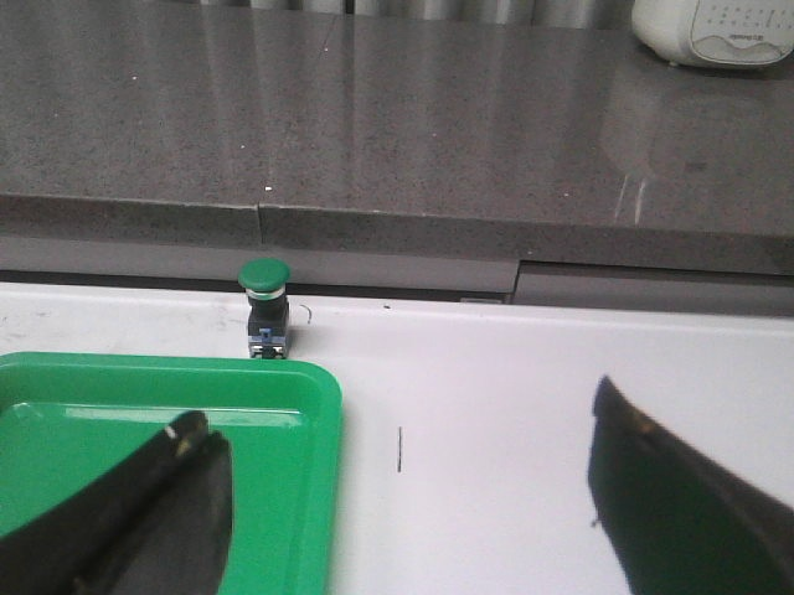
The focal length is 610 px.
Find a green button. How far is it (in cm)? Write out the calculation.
Position in the image: (266, 275)
Opposite edges: (238, 275), (289, 275)
Apparent size = 289 − 238 = 51 px
Actual size ≈ 3.7 cm
Distance from the camera = focal length × actual size ÷ apparent size = 610 × 3.7 ÷ 51 = 44.3 cm
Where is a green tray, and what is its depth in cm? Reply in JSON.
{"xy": [76, 412], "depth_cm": 43.6}
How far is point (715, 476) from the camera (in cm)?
8.4
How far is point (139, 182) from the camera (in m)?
0.52
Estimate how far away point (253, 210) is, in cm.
49.8
